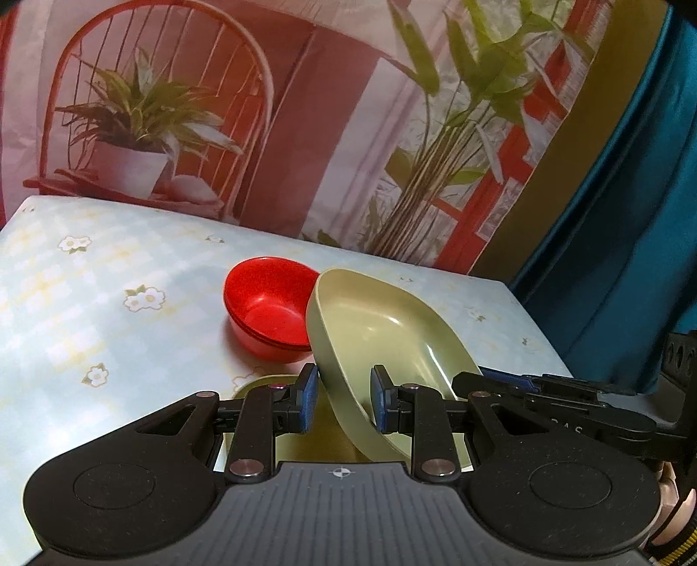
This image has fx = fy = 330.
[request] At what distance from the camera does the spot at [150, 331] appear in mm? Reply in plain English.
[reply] Maybe 257 millimetres.
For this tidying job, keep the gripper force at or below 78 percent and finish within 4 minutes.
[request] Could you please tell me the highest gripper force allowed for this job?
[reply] 78 percent
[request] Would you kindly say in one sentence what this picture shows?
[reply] The picture shows a black gripper holding a pale dish over a table, with a red bowl and another dish close by.
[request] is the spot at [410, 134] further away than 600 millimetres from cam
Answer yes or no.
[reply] No.
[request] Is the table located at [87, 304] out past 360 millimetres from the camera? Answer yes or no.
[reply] No.
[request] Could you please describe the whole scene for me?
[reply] A black gripper is holding a pale cream-green dish tilted above a table with a light, flower-patterned covering. A red bowl and a yellowish-green dish sit on the table nearby. Behind it are a backdrop picturing plants and a wicker-style chair, and a teal curtain on the right.
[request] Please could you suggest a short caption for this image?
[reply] A gripper lifts a pale dish beside a red bowl.
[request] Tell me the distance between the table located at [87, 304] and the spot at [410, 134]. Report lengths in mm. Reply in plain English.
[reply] 498 millimetres or so.
